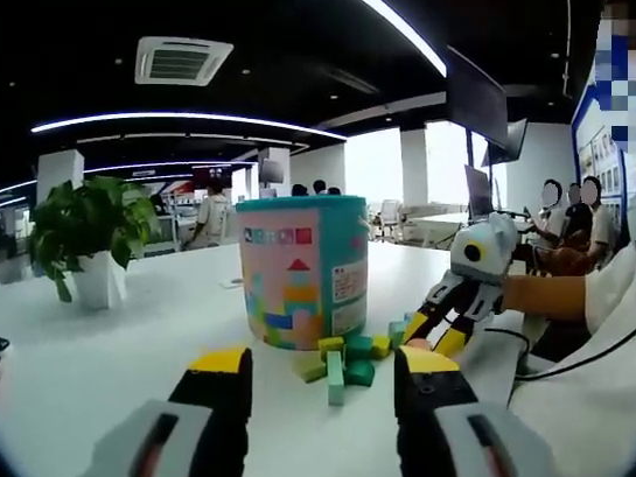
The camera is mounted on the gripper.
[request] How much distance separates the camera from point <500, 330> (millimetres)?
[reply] 297 millimetres.
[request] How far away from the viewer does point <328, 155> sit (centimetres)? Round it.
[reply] 621 centimetres.
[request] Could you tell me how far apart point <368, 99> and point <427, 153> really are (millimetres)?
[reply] 1674 millimetres.
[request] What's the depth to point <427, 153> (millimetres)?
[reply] 4611 millimetres.
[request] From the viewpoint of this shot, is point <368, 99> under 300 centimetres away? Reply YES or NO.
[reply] NO.
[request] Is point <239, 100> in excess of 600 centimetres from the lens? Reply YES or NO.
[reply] NO.
